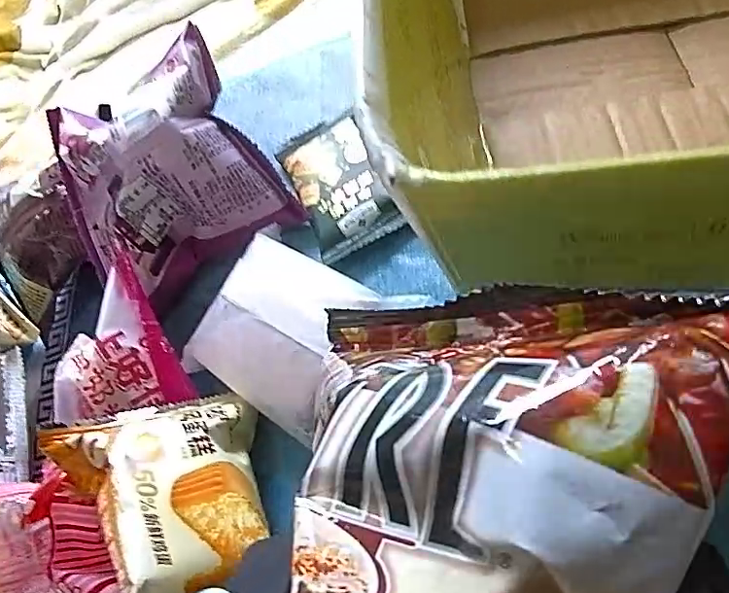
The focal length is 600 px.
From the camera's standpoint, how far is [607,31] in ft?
0.845

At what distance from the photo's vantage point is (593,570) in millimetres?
69

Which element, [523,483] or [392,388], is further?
[392,388]

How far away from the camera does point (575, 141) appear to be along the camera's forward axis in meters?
0.235

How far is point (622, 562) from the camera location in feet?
0.227

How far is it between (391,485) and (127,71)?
0.894 meters

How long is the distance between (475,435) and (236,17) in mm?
794

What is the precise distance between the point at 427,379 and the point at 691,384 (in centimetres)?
4.1

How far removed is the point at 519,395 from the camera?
0.084 metres

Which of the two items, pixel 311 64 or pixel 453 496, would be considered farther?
pixel 311 64

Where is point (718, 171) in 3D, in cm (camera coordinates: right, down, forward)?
(7.1, -2.7, 10.6)

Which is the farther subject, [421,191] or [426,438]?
[421,191]

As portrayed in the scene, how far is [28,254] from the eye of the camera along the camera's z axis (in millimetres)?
328

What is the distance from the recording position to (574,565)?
0.228 feet

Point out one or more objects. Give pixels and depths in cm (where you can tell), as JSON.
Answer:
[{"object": "white packet", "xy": [272, 335]}, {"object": "orange cake pack", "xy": [185, 501]}, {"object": "purple bag", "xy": [156, 180], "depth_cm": 28.8}]

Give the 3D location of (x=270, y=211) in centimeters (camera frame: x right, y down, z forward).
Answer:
(-4.8, -4.3, 30.0)

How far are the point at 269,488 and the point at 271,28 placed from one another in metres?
0.593

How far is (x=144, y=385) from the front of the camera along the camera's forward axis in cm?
27.1
